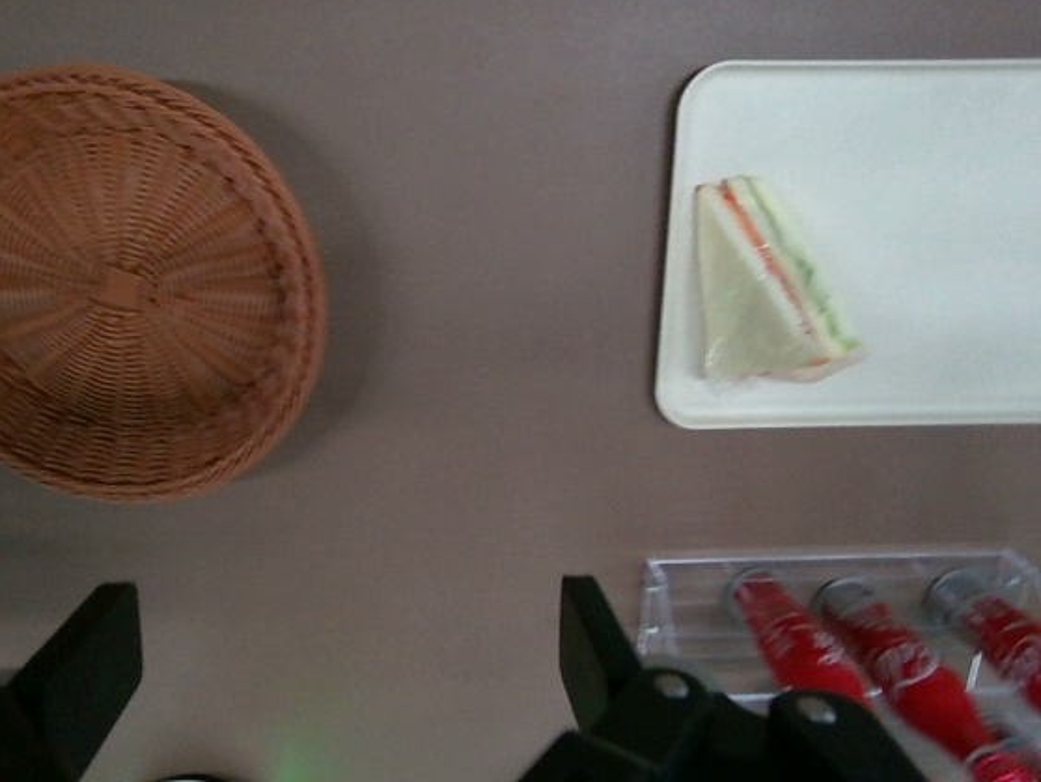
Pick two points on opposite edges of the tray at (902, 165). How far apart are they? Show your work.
Real span ~ 27.2 cm
Opposite edges: (848, 62), (848, 424)
Span in pixels = 424 - 62 = 362 px
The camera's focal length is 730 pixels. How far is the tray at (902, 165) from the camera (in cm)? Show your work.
Depth = focal length * real span / span in pixels = 730 * 27.2 / 362 = 54.9 cm
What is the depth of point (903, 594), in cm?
61.9
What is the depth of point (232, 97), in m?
0.492
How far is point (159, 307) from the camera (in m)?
0.519
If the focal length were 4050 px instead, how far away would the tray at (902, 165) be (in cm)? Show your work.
Depth = focal length * real span / span in pixels = 4050 * 27.2 / 362 = 304.3 cm
